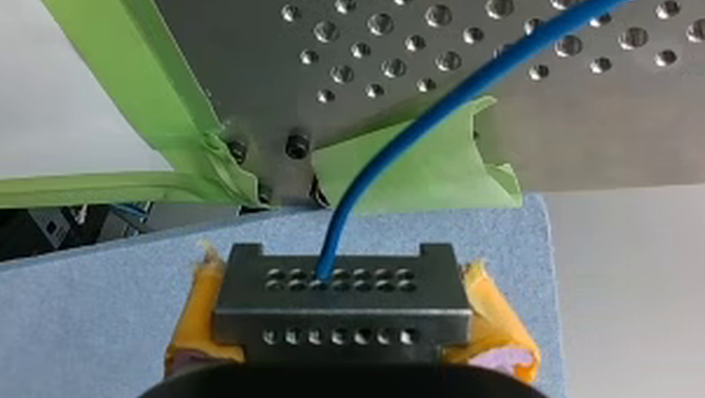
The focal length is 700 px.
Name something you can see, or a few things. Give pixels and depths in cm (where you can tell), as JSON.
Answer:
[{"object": "blue cable", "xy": [483, 71]}, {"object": "blue-grey sheet", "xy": [5, 357], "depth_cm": 40.1}]

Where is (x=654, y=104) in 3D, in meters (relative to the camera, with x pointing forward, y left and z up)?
(0.256, -0.108, 0.034)

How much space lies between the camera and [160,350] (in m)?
0.394

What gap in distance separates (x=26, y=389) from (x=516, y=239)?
0.301 m

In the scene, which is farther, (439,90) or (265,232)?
(265,232)

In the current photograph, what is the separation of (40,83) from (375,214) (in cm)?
15.6

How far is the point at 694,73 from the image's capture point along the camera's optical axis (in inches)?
9.58

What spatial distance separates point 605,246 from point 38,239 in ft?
2.093

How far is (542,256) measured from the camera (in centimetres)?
35.3

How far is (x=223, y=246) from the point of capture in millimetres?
347

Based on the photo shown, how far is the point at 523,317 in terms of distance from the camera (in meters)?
0.388

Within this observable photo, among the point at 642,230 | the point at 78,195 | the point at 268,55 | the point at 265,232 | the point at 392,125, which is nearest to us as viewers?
the point at 268,55

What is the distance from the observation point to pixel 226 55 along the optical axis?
10.52 inches

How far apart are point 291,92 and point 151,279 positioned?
0.467 ft

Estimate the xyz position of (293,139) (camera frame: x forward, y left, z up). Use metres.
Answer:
(0.298, 0.025, 0.025)

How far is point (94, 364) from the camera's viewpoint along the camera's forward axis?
1.326ft

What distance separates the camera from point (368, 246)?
13.74 inches

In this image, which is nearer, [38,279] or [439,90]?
[439,90]
